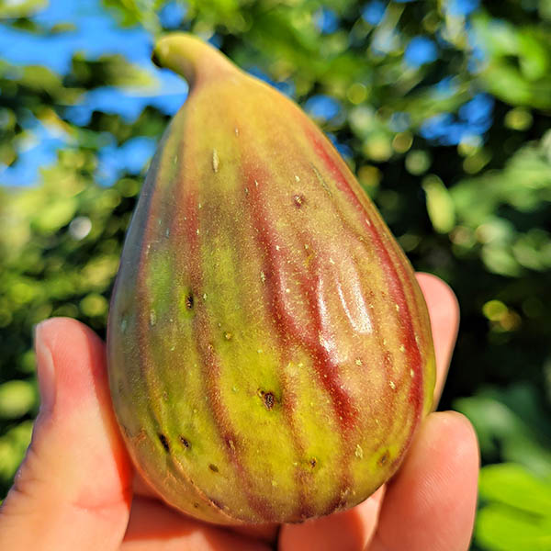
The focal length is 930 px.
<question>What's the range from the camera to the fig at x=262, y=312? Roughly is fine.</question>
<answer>The fig at x=262, y=312 sits 15 cm from the camera.</answer>
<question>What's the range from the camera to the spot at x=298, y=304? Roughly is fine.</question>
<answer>The spot at x=298, y=304 sits 15 cm from the camera.</answer>
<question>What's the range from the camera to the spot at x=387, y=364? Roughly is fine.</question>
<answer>The spot at x=387, y=364 sits 16 cm from the camera.</answer>
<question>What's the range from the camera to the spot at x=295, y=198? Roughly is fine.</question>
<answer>The spot at x=295, y=198 sits 16 cm from the camera.</answer>
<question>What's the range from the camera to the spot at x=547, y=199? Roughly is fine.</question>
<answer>The spot at x=547, y=199 sits 20 cm from the camera.</answer>
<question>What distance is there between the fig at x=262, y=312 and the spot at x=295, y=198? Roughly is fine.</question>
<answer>The 3D distance between the fig at x=262, y=312 and the spot at x=295, y=198 comes to 2 cm.</answer>
